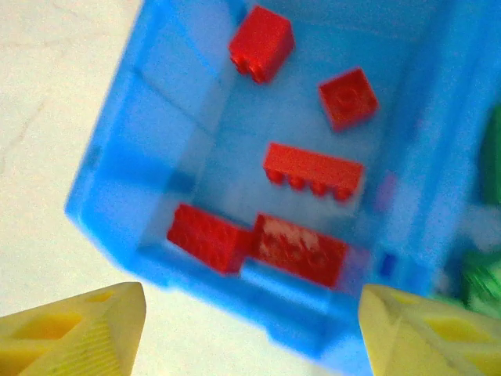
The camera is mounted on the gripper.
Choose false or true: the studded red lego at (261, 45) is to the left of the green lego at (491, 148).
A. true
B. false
A.
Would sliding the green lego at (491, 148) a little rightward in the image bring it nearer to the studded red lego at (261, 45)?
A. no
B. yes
A.
